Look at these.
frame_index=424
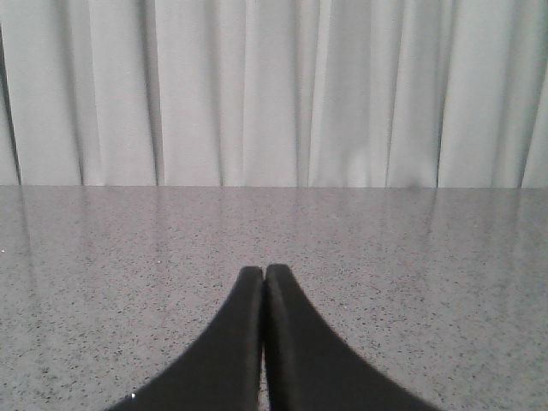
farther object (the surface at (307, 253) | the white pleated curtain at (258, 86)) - The white pleated curtain at (258, 86).
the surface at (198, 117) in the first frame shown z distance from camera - 73 centimetres.
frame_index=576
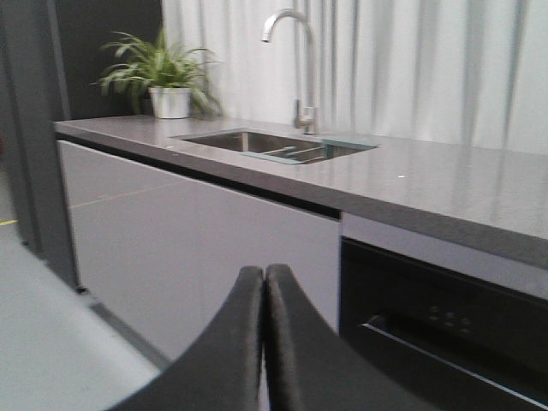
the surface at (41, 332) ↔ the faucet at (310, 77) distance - 145 centimetres.
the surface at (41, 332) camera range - 172 centimetres.
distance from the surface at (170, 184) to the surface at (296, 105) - 49 centimetres.
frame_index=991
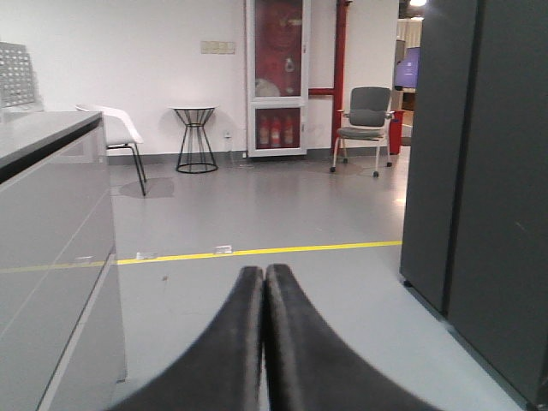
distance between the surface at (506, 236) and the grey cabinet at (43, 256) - 131 centimetres.
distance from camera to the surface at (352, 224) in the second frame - 78 centimetres.
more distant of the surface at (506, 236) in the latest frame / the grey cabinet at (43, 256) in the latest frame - The surface at (506, 236) in the latest frame.
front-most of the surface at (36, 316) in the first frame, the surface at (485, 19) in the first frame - The surface at (36, 316) in the first frame.
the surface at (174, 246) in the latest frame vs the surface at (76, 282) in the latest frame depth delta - 164 centimetres.
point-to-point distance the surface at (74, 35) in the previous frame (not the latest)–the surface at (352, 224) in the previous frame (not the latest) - 154 centimetres.
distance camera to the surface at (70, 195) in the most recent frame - 91 centimetres.
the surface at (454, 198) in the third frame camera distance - 161 centimetres.
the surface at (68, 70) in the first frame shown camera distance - 72 centimetres.
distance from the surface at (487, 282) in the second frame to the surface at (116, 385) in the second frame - 125 centimetres.
